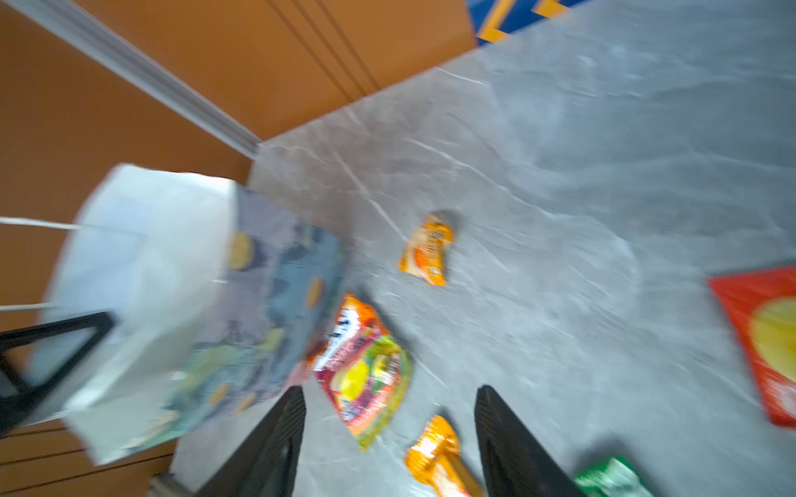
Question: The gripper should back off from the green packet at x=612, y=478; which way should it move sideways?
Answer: left

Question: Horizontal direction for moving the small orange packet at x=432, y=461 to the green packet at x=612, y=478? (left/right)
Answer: right

